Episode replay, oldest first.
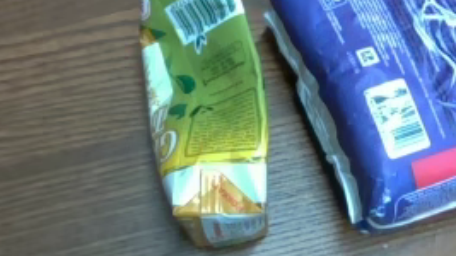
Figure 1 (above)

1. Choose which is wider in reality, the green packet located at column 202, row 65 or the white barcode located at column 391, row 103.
green packet
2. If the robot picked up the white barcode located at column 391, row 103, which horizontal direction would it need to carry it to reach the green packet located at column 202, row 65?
left
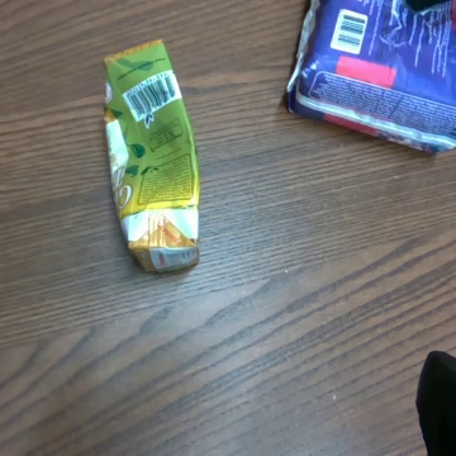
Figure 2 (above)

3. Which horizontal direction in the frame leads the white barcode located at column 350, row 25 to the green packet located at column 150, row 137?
left
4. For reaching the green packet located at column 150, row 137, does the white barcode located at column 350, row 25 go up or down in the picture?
down
